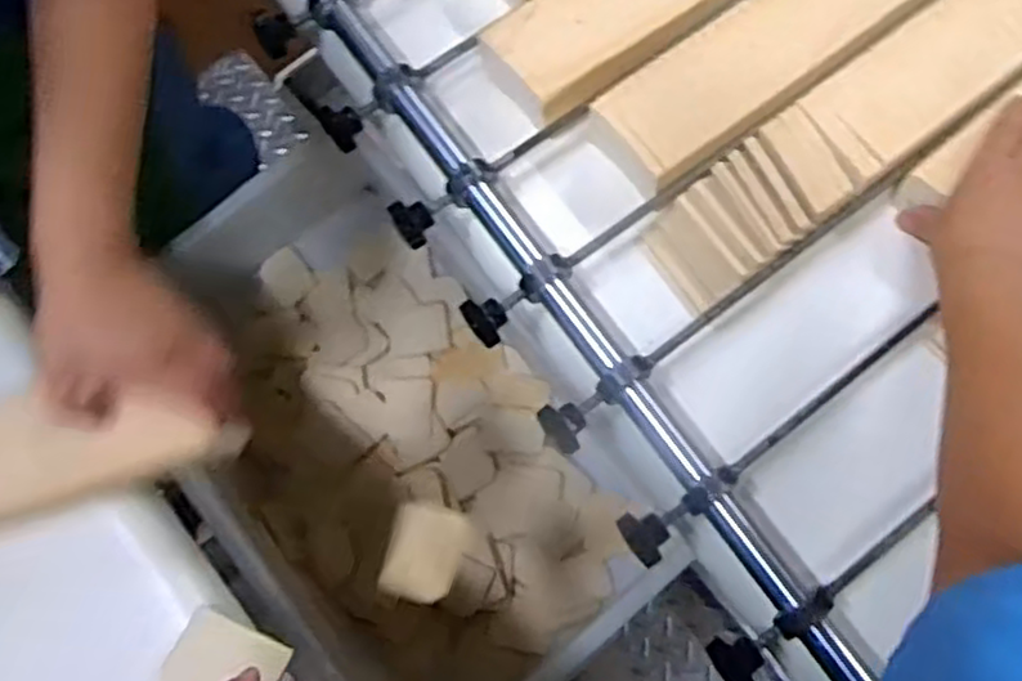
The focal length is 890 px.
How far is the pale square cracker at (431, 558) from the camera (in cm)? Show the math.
Endpoints: (440, 505), (414, 603)
True span ≈ 8.6 cm
Span in pixels = sqrt((440 - 414)^2 + (603 - 505)^2) = 101 px
Distance from the camera = focal length * true span / span in pixels = 890 * 8.6 / 101 = 75.8 cm
